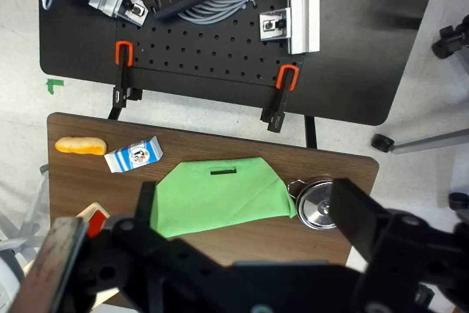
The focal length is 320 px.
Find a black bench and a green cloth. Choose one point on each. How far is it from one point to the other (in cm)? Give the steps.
Black bench: at (356, 78), depth ≈ 51.5 cm
Green cloth: at (221, 193), depth ≈ 63.1 cm
Gap in the image plane ≈ 28.7 cm
Depth gap = 63.1 - 51.5 = 11.6 cm
Distance = √(gap in the image plane² + depth gap²) = √(28.7² + 11.6²) = 31.0 cm
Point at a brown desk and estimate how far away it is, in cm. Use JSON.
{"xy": [87, 180], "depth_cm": 66.6}
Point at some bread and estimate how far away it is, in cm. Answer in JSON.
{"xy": [81, 145], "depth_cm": 61.7}
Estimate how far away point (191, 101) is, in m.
1.248
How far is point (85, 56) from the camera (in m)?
0.555
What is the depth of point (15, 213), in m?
1.565
